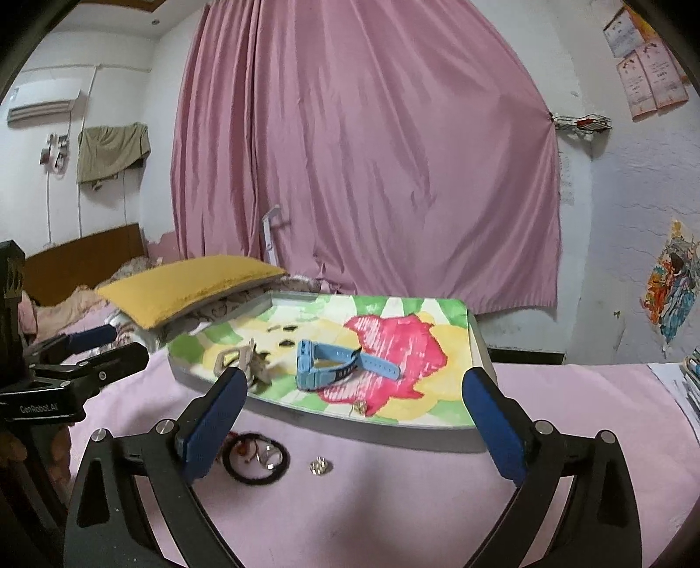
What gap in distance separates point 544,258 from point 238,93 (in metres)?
1.93

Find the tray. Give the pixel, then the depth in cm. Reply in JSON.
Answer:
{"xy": [372, 431], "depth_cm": 18.8}

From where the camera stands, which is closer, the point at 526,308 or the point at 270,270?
the point at 270,270

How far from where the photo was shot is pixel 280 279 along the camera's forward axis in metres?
1.05

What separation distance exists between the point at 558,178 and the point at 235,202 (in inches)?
71.07

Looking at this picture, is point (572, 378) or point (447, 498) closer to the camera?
point (447, 498)

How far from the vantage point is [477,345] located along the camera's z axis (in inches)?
11.64

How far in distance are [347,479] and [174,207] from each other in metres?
2.16

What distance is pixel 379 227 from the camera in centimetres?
132.9

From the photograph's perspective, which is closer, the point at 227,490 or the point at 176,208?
the point at 227,490

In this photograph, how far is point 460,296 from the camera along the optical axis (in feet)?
4.20

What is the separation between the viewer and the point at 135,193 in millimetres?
1843

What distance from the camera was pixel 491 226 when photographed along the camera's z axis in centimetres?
111.6

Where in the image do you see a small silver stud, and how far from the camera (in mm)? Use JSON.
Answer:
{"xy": [320, 466], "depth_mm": 174}

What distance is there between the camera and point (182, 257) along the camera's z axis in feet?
5.97

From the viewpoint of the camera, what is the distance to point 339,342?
0.36 metres

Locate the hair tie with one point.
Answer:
[256, 459]

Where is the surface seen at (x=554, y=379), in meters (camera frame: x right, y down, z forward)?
(0.243, 0.102, 0.243)

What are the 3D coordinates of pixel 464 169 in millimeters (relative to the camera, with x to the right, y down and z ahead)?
(524, -581, 1074)

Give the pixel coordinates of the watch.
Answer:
(337, 365)

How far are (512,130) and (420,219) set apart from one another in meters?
0.66
